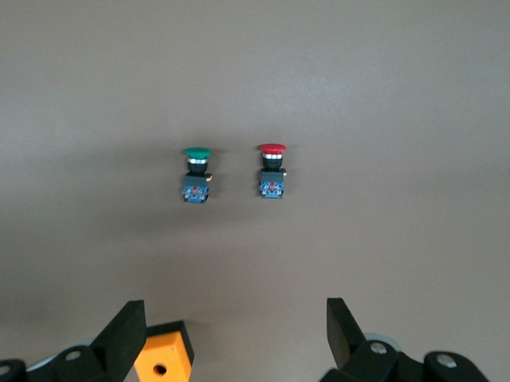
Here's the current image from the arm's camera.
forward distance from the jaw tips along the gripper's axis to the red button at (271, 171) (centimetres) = 29.9
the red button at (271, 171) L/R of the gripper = right
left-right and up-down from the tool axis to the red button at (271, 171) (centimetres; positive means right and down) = [3.5, -5.6]
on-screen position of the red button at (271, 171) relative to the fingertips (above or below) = above
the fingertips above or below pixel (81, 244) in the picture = below
